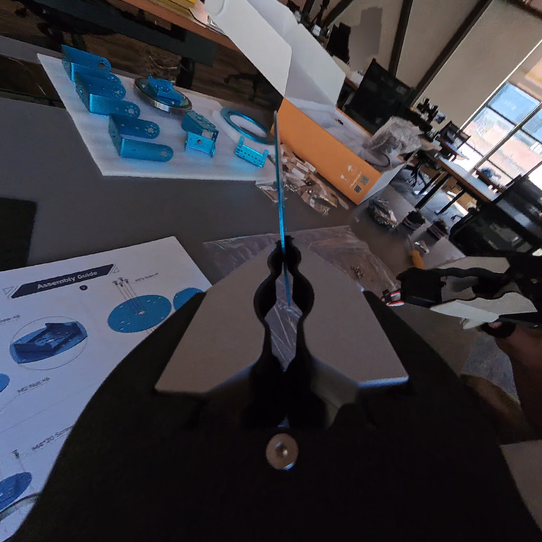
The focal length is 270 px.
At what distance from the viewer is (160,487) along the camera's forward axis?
47 millimetres

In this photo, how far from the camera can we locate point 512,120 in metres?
4.621

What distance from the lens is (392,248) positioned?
551 millimetres

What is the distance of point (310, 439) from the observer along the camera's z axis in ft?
0.170

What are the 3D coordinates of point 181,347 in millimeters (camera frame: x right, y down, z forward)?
(-25, 21, 77)

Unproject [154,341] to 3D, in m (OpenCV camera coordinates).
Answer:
(-0.033, 0.020, 0.079)

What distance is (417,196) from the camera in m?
3.929

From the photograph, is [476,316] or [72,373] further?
[476,316]

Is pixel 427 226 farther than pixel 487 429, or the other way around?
pixel 427 226

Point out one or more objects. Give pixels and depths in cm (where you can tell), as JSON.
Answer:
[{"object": "thin blue metal disc", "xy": [281, 186]}, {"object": "orange box", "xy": [324, 152], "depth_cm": 59.3}, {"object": "servo", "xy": [417, 287], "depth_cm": 29.6}]

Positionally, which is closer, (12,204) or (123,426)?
(123,426)

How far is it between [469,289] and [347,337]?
54.3cm

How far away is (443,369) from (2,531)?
213mm

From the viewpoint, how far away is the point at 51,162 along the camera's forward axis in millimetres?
301

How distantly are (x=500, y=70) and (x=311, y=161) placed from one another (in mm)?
6638

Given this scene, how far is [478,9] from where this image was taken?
176.26 inches

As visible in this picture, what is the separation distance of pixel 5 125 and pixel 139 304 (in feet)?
0.857

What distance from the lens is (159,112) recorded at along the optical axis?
0.463 m
